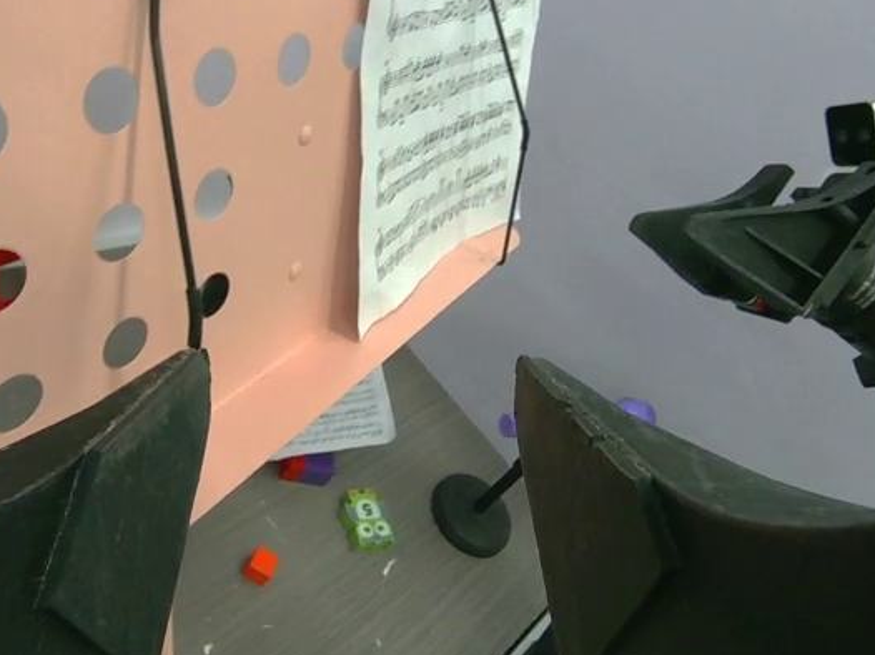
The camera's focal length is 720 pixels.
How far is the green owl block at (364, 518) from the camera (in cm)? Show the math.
Physical size ≈ 7.4 cm
Edge pixels: (354, 489), (376, 550)
Apparent size = √((376 − 354)² + (550 − 489)²) = 65 px
Distance = focal length × physical size ÷ apparent size = 720 × 7.4 ÷ 65 = 82.0 cm
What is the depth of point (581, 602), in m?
0.095
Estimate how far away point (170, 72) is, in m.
0.217
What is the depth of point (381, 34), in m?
0.310
